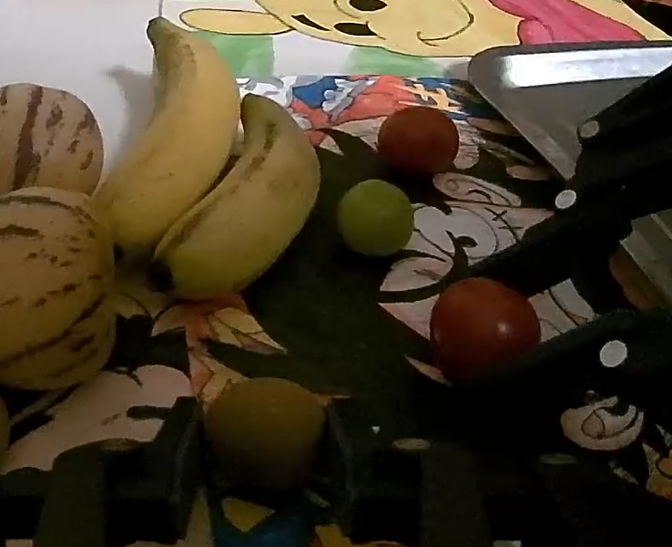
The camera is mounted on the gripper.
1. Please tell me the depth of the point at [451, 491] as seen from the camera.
about 0.089 meters
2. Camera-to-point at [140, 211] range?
about 0.192 meters
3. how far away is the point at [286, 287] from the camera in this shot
about 0.213 meters
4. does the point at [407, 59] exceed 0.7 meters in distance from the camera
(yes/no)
no
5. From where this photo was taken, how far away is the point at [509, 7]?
about 0.443 meters
